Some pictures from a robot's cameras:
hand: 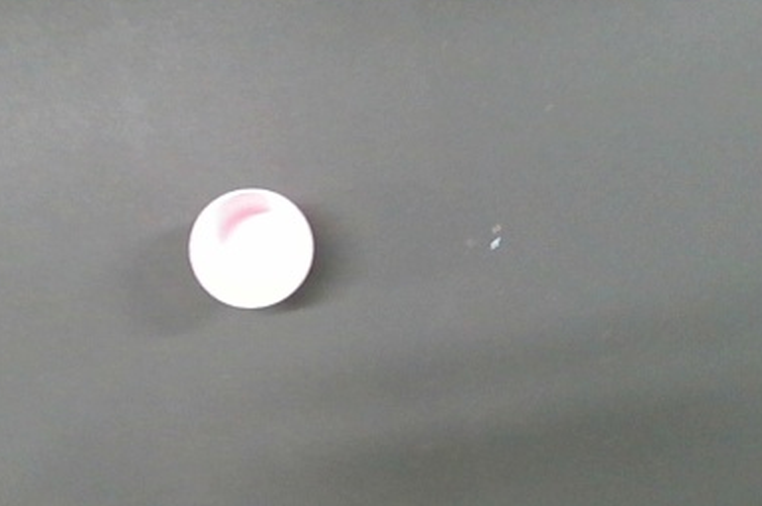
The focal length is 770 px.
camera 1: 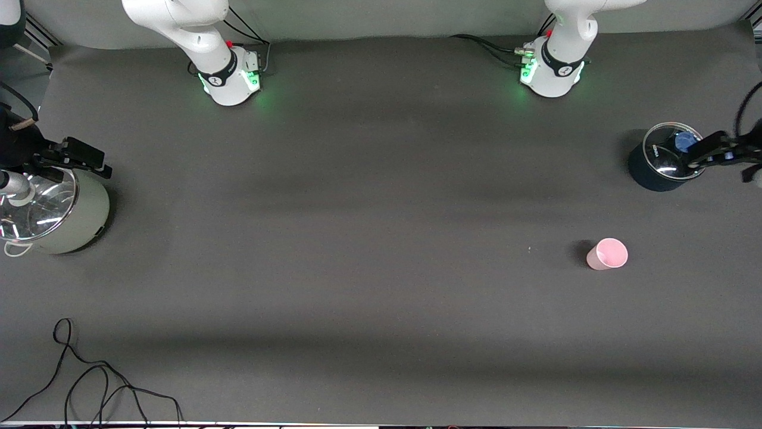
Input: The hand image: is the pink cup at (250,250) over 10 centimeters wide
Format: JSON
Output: {"result": false}
